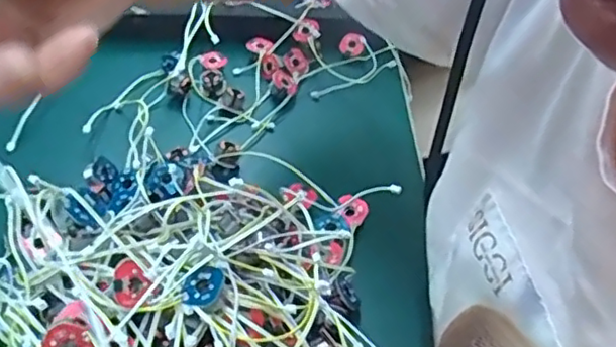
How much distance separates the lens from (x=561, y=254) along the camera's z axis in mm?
221

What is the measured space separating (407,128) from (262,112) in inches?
4.34

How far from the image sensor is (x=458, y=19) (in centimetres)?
30.4

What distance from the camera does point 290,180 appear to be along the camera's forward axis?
398mm

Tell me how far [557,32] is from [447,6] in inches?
3.21

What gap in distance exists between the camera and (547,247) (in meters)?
0.23

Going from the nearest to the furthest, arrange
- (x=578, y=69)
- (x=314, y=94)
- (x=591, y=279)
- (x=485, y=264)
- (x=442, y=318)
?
(x=591, y=279), (x=578, y=69), (x=485, y=264), (x=442, y=318), (x=314, y=94)

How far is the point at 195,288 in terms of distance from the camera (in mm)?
274

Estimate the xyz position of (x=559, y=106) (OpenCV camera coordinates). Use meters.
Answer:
(0.091, -0.024, 0.229)

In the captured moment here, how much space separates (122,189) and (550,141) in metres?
0.25

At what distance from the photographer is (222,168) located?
16.33 inches

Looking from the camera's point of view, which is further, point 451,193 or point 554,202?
point 451,193

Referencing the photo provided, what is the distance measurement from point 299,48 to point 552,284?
13.19 inches

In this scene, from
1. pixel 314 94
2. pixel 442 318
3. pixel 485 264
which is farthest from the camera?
pixel 314 94

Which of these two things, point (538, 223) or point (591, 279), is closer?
point (591, 279)

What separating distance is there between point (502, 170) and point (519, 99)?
0.03m

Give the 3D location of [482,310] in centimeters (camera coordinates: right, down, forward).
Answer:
(7.0, 5.5, 25.7)

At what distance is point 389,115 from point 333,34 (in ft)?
0.30

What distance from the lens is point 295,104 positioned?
0.48 m

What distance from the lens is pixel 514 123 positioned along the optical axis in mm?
252

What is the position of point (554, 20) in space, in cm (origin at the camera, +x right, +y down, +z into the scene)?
(9.1, -5.6, 23.4)

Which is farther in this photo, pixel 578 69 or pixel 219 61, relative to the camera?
pixel 219 61

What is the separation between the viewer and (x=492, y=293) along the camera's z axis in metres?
0.25
